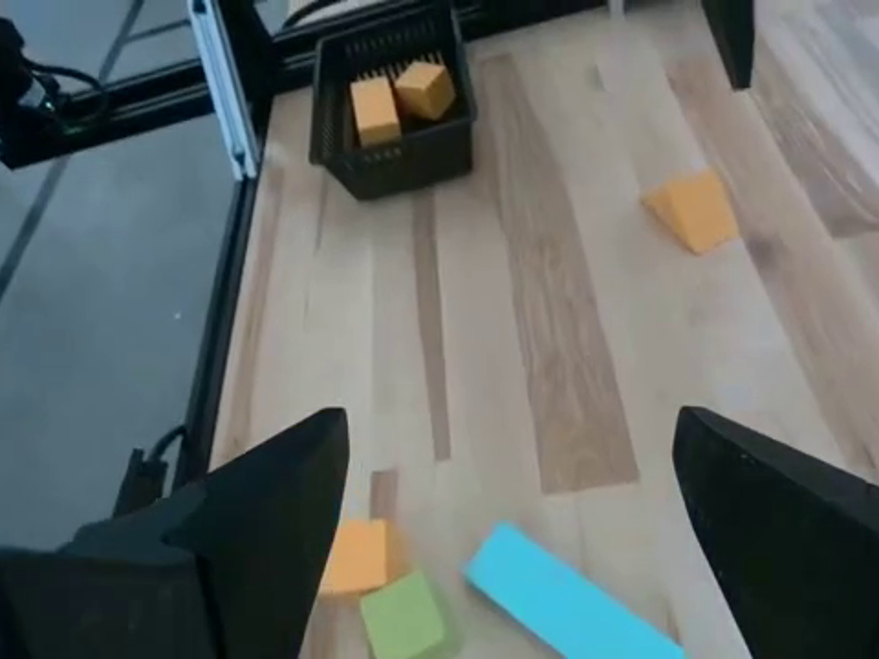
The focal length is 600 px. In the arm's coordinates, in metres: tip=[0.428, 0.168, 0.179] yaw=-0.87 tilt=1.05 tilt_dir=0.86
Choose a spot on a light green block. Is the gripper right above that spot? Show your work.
Light green block: at (411, 630)
Going straight down, the gripper lands at: (596, 630)
Offset right in the image ≈ -0.072 m
Offset up in the image ≈ 0.000 m
Image right, in the arm's axes = (cos(yaw), sin(yaw)) = (cos(-0.87), sin(-0.87)) = (0.645, -0.764)
Image up, in the arm's axes = (-sin(yaw), cos(yaw)) = (0.764, 0.645)
Move = offset right · image right + offset up · image up = -0.072 · (0.645, -0.764) + 0.000 · (0.764, 0.645) = (-0.046, 0.055) m
Goal = tip + move = (0.428, 0.168) + (-0.046, 0.055) = (0.382, 0.223) m
Distance to move = √((-0.046)² + 0.055²) = 0.072 m
Lined up (within 0.02 m)? 0.072 ≥ 0.02, so no
